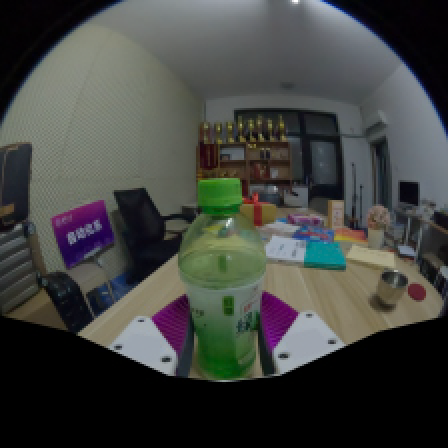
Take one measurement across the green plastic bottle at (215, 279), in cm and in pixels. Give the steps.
Actual size ~ 4.9 cm
Endpoints: (181, 279), (263, 279)
Size in the image = 263 - 181 = 82 px
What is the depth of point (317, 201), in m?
2.734
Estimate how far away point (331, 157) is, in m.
2.923
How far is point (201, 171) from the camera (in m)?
3.254
